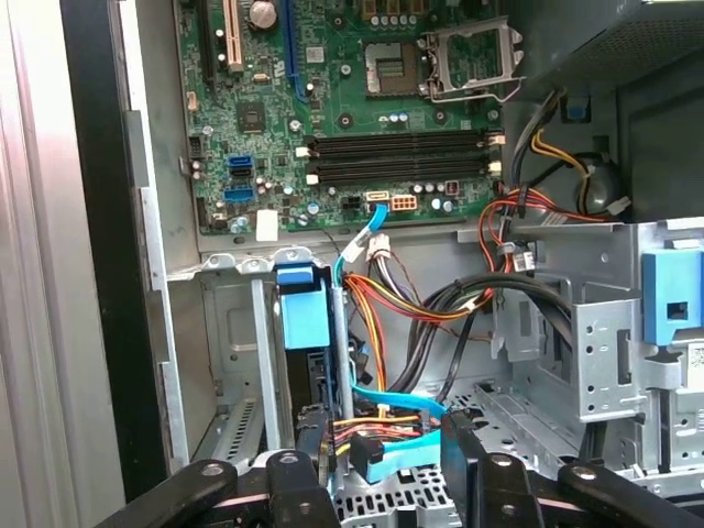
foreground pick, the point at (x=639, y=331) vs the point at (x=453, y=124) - the point at (x=639, y=331)
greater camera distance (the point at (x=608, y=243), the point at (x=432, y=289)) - the point at (x=432, y=289)
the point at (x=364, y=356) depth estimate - 0.35 m
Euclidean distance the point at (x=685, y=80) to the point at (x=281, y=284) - 0.32 m
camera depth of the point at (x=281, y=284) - 0.20 m
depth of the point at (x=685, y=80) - 0.30 m
